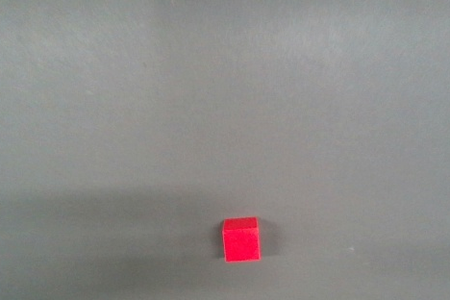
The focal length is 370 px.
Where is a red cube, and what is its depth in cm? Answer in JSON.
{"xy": [241, 231], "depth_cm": 36.7}
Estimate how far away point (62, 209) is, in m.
0.402
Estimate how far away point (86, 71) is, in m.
0.363
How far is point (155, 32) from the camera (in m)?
0.353
